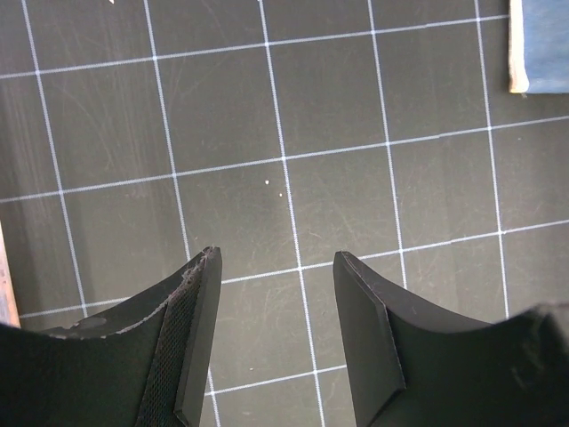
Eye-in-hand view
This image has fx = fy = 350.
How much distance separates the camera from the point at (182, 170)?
approx. 32.8 centimeters
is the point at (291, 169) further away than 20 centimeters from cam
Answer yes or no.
yes
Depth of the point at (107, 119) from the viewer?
approx. 31.8 centimeters
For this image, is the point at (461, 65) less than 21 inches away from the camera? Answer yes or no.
yes
